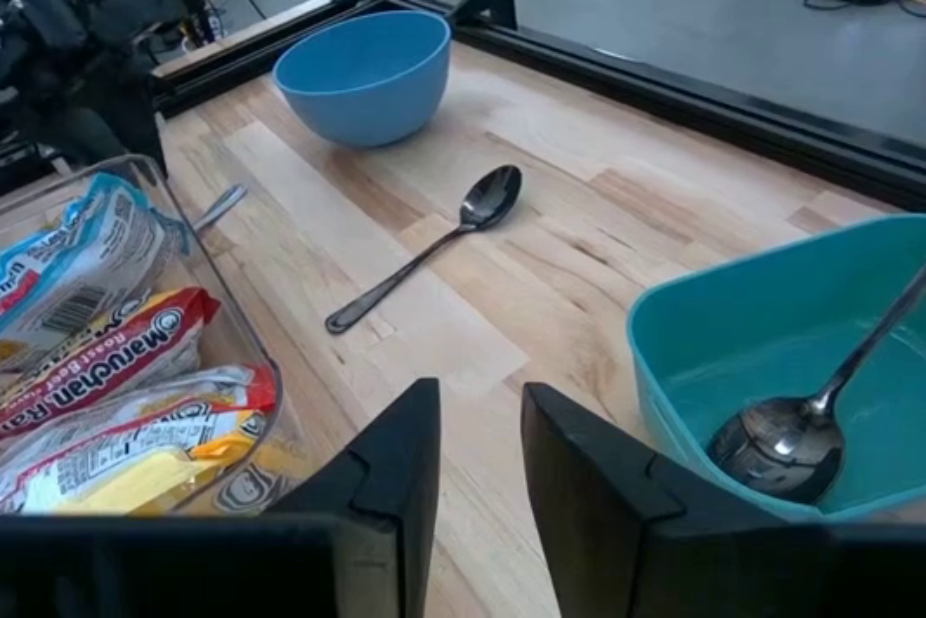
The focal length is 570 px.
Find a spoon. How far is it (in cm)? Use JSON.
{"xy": [493, 193], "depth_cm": 38.5}
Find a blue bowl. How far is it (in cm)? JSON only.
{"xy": [389, 85], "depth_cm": 41.4}
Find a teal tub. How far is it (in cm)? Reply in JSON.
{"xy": [744, 332], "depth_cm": 26.8}
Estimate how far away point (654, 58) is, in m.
2.300
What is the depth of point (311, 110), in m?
0.438
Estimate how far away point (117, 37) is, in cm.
33.3
